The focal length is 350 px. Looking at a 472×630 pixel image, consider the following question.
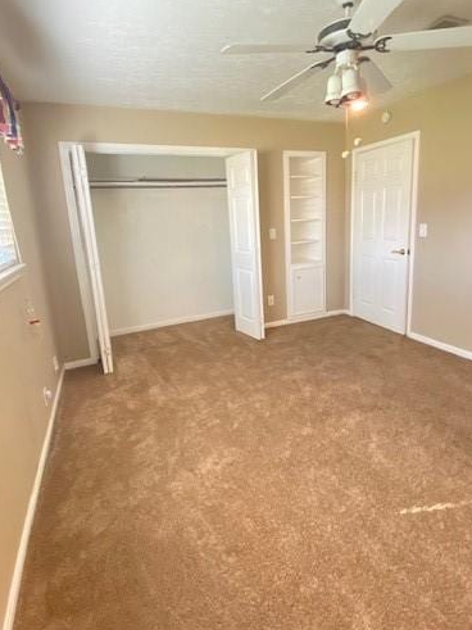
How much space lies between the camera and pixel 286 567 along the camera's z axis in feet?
5.03

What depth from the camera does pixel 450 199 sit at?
3147 millimetres

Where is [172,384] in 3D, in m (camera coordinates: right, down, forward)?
(-0.55, 0.58, 3.14)

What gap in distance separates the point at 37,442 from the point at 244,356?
1951 mm

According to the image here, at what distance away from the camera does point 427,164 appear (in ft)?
10.7

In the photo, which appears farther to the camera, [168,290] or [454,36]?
[168,290]

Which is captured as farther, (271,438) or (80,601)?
(271,438)

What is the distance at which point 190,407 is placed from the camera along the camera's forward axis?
2.77 m

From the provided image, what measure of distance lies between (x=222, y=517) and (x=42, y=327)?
1.97m

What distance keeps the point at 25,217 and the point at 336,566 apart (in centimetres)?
297

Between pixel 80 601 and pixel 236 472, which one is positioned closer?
pixel 80 601

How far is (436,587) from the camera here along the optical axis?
143 centimetres

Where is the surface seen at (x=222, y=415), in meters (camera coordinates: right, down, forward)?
(-0.10, 0.71, 2.65)

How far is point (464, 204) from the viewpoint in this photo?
9.99ft

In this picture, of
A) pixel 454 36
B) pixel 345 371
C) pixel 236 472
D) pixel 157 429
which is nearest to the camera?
pixel 454 36

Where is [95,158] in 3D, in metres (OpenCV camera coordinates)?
(-1.61, -1.80, 3.92)

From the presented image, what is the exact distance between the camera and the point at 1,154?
7.27 ft

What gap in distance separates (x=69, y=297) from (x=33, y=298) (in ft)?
2.78

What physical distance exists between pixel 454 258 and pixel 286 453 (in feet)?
7.94

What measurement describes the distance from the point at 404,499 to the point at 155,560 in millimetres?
1196

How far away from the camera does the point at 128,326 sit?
14.8ft

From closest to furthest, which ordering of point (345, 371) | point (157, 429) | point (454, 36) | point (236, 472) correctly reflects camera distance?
point (454, 36) → point (236, 472) → point (157, 429) → point (345, 371)

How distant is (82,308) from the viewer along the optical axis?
3.54 metres
